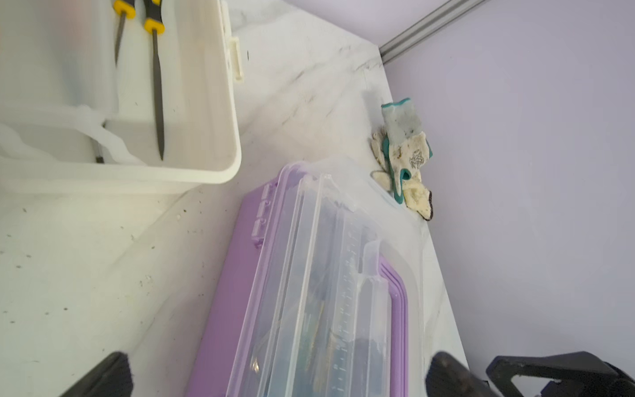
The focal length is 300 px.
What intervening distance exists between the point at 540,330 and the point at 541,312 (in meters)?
0.033

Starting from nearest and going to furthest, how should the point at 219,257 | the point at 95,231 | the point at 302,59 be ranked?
1. the point at 95,231
2. the point at 219,257
3. the point at 302,59

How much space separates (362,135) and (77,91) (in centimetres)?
41.7

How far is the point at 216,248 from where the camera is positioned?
27.2 centimetres

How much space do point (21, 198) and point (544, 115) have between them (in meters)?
0.750

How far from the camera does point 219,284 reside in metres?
0.258

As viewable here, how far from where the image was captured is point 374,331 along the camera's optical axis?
0.240 meters

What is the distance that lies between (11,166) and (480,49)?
29.31 inches

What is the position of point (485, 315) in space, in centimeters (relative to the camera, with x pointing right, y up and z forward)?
(35.1, -23.2, 67.7)

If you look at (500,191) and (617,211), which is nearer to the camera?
(617,211)

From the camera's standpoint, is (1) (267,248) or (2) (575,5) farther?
(2) (575,5)

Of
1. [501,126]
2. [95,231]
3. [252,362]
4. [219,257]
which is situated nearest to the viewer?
[252,362]

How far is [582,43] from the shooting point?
0.560 meters

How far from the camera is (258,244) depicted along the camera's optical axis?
22.6 cm

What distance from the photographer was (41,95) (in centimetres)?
19.3

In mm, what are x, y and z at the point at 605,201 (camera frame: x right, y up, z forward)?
(479, -5, 560)

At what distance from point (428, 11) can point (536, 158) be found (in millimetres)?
345

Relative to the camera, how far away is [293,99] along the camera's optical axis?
415 mm

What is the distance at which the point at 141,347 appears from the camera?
0.681ft

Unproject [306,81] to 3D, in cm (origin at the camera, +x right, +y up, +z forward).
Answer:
(-1.9, 16.4, 44.8)

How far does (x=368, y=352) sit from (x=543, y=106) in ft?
1.916

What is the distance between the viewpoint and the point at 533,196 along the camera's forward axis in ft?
2.029

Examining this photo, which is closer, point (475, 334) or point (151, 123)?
point (151, 123)
